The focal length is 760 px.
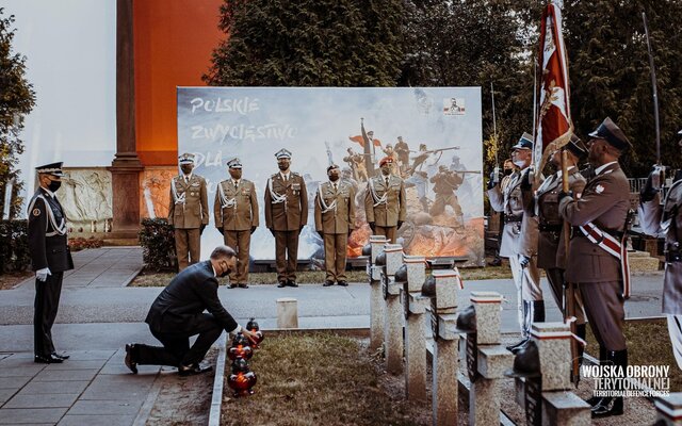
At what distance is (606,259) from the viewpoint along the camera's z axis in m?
5.96

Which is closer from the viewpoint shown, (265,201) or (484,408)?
(484,408)

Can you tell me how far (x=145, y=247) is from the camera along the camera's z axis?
15.0 metres

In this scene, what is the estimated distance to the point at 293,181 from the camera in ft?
43.3

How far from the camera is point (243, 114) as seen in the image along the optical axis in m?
14.8

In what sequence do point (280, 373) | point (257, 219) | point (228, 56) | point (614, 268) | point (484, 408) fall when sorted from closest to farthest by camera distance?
point (484, 408) → point (614, 268) → point (280, 373) → point (257, 219) → point (228, 56)

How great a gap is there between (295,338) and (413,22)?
22549 millimetres

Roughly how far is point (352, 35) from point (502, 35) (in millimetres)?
12593

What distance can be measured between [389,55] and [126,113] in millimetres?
7904

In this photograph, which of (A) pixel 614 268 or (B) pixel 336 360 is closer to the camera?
(A) pixel 614 268

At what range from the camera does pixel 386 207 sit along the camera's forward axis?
1352 centimetres

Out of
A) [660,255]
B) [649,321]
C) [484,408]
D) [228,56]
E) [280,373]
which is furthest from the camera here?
[228,56]

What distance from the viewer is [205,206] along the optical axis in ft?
43.2

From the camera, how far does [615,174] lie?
19.4ft

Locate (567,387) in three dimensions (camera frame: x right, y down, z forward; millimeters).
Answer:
(1006, 774, 3373)

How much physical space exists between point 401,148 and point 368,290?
12.5 ft

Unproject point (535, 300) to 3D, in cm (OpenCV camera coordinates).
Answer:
(197, 89, 770)

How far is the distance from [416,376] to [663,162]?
22.8m

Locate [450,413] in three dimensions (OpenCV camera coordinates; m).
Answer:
(0.78, 1.43, 5.42)

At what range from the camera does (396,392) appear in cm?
671

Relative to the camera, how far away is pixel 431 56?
90.7 feet

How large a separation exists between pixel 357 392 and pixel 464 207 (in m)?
9.22

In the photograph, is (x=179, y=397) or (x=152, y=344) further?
(x=152, y=344)
